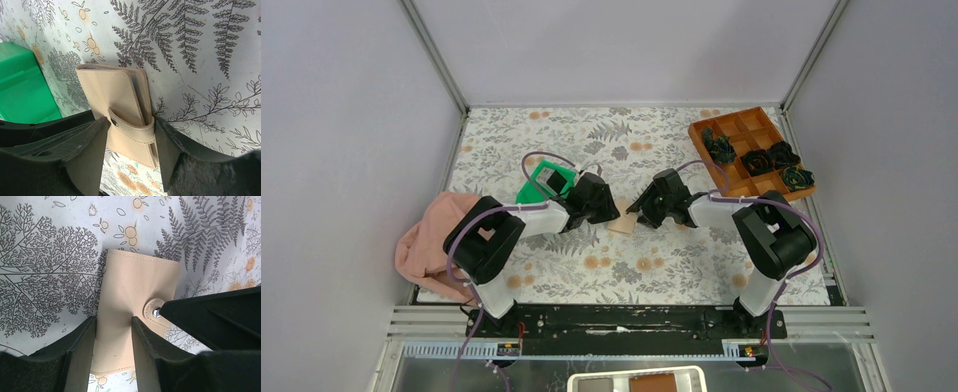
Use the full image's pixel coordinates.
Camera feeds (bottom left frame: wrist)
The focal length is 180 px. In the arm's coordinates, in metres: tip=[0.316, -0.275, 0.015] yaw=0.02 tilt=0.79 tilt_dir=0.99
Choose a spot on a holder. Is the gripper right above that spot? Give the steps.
Holder: pixel (134, 282)
Spot straight below the gripper: (113, 318)
Gap right in the image ≈ 0.014 m
Gap up in the image ≈ 0.031 m
Image right, in the arm's axes = (cos(yaw), sin(yaw)) = (cos(0.02), sin(0.02)) = (1.000, 0.020)
Image up, in the arm's axes = (-sin(yaw), cos(yaw)) = (-0.020, 1.000)
Move = gap right * image right + gap up * image up = 0.014 * (1.000, 0.020) + 0.031 * (-0.020, 1.000) = (0.013, 0.031) m
Target = tip + move = (0.316, -0.275) + (0.013, 0.031) = (0.329, -0.244) m
Distance to move = sqrt(0.013^2 + 0.031^2) = 0.034 m
Lined up (within 0.02 m)? 0.034 >= 0.02, so no
